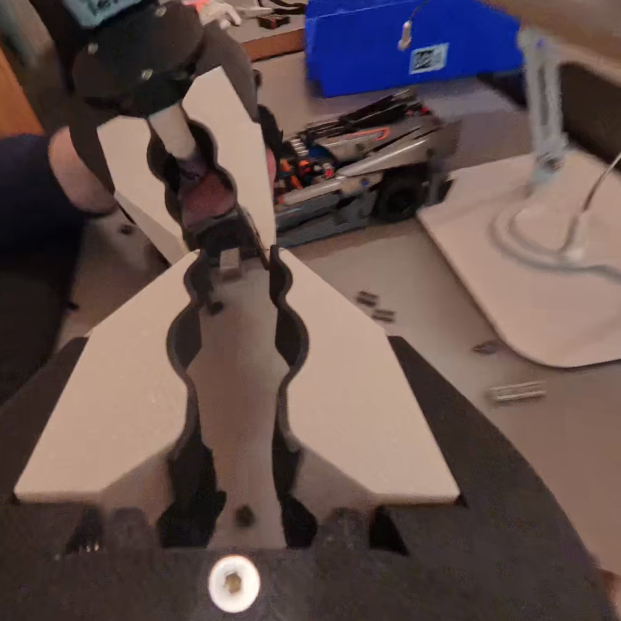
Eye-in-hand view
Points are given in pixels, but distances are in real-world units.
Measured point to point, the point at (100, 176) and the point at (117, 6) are 3.7 inches apart.
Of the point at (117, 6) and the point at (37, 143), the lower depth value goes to the point at (117, 6).
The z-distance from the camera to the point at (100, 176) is 7.0 inches.
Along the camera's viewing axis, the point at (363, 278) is 13.9 inches out.
